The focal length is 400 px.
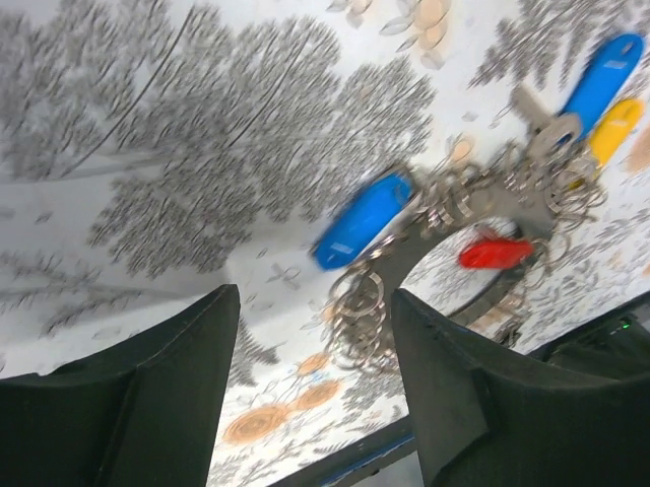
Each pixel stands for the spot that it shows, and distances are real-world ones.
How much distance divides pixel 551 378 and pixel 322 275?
0.384ft

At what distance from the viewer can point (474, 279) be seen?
24.0 centimetres

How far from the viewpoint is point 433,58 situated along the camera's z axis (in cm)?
12.9

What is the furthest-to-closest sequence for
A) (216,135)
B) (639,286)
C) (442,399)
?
(639,286)
(216,135)
(442,399)

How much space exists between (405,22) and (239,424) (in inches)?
8.56

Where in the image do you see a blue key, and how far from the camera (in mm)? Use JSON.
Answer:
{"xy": [361, 218], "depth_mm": 155}

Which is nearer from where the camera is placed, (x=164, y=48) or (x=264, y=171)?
(x=164, y=48)

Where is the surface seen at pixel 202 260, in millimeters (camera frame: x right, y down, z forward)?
(-41, 5, 142)

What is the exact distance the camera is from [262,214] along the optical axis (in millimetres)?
140

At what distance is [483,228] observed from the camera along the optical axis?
0.21m

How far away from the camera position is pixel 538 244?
0.794 ft

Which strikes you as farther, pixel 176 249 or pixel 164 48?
pixel 176 249

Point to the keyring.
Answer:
[508,198]

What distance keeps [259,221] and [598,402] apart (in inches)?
4.49

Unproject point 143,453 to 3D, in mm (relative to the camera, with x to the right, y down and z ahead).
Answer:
(-31, 37, 71)

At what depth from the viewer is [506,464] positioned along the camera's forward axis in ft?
0.21

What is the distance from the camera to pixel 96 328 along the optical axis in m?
0.14

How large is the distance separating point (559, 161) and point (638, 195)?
0.12 meters

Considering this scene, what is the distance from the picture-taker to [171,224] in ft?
0.42
